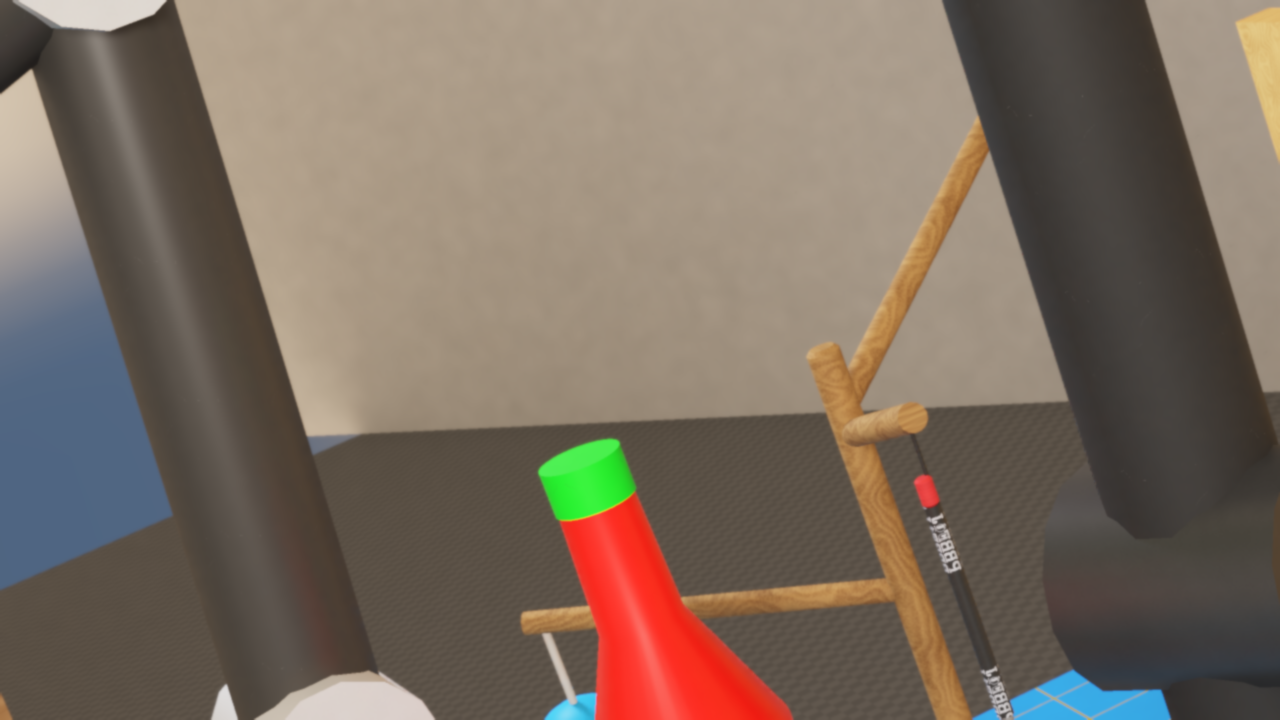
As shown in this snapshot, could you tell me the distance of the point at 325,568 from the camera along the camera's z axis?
40.80 inches

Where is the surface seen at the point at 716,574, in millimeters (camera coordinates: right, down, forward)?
(113, 318, 3948)

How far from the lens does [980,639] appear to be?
1.076 meters

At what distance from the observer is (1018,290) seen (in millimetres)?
4113

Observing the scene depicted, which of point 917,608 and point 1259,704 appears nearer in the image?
point 1259,704

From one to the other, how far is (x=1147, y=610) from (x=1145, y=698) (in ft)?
1.283

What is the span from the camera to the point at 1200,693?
3.118 feet

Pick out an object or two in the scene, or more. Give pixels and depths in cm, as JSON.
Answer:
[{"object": "pen", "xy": [964, 597], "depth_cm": 107.2}]

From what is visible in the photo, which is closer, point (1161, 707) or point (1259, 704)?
point (1259, 704)

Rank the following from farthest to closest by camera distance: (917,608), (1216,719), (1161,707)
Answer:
(1161,707)
(917,608)
(1216,719)

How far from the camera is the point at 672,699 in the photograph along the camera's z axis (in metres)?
0.924

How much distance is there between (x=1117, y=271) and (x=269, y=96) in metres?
4.593

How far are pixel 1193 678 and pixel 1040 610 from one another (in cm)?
243.8

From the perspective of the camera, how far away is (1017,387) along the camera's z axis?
420.3cm

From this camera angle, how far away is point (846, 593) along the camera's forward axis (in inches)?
45.81

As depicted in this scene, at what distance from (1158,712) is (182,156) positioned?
0.573 meters

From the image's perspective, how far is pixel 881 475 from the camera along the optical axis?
1.144 metres

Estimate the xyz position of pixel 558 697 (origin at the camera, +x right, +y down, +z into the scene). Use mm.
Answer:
(-113, 468, 3687)
